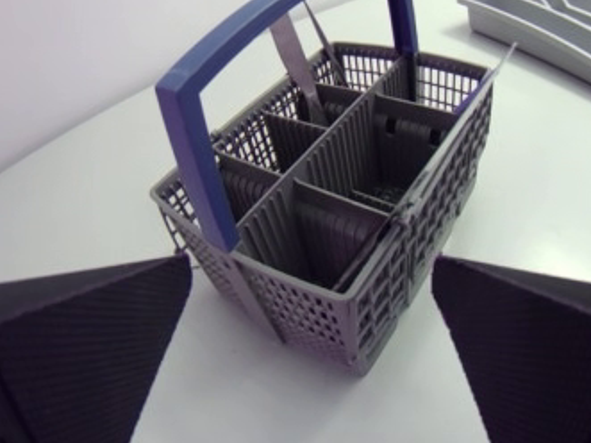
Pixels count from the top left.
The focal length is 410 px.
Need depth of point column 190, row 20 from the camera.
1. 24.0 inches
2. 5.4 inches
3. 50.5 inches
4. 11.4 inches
1
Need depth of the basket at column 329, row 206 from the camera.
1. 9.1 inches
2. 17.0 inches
1
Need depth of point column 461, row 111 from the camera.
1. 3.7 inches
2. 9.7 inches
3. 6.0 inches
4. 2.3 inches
2
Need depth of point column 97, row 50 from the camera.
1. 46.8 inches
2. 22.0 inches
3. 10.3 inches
2
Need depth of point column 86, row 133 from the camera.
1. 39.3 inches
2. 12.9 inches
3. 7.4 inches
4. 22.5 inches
4
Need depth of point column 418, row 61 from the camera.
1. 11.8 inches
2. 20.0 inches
1
